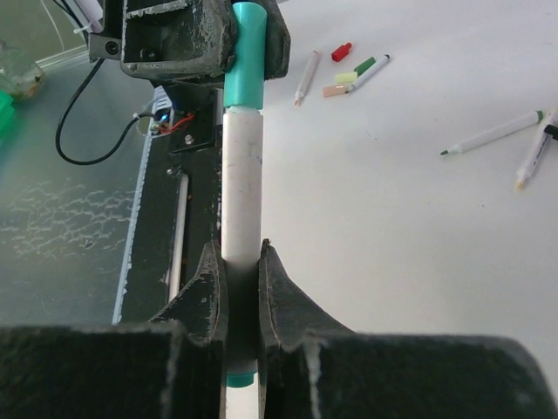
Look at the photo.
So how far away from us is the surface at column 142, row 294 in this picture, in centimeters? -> 41.9 cm
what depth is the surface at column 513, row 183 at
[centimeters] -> 39.4 cm
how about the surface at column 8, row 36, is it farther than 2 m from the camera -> No
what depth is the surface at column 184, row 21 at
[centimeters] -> 13.1 cm
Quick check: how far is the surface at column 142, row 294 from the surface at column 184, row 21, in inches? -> 13.9 in
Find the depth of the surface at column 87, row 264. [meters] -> 0.463 m
